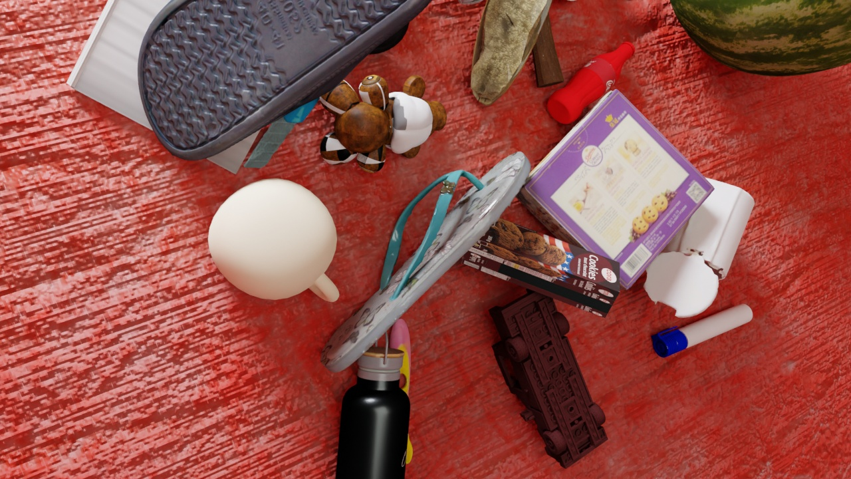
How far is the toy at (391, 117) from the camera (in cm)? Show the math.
Edges: (323, 107), (445, 108)
Real size ≈ 10.9 cm
Size in pixels = √((445 - 323)² + (108 - 107)²) = 122 px
Focal length ≈ 610 px
Depth = focal length × real size / size in pixels = 610 × 10.9 / 122 = 54.5 cm
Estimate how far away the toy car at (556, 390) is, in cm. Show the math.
Edges: (515, 300), (581, 458)
Real size ≈ 17.0 cm
Size in pixels = √((581 - 515)² + (458 - 300)²) = 171 px
Depth = focal length × real size / size in pixels = 610 × 17.0 / 171 = 60.6 cm
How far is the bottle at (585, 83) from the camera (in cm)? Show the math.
Edges: (552, 117), (632, 44)
Real size ≈ 11.5 cm
Size in pixels = √((632 - 552)² + (117 - 44)²) = 108 px
Depth = focal length × real size / size in pixels = 610 × 11.5 / 108 = 65.0 cm
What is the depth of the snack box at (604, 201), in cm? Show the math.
Edges: (560, 140), (668, 243)
Real size ≈ 15.0 cm
Size in pixels = √((668 - 560)² + (243 - 140)²) = 149 px
Depth = focal length × real size / size in pixels = 610 × 15.0 / 149 = 61.4 cm
